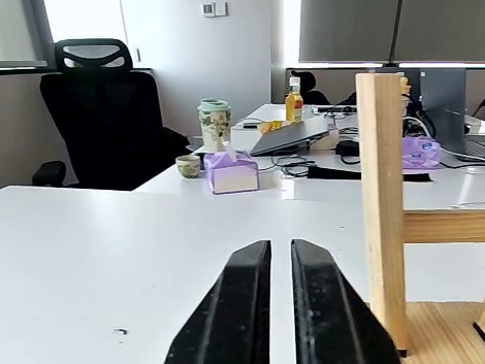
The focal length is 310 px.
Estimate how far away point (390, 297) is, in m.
0.245
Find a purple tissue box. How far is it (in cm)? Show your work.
Pixel: (228, 176)
Edges: (206, 174), (257, 169)
Span in the image = sqrt((257 - 206)**2 + (174 - 169)**2) = 51 px
True span ~ 10.2 cm
Depth = focal length * true span / span in the image = 310 * 10.2 / 51 = 62.0 cm
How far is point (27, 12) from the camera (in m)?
1.436
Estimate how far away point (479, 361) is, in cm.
25.4
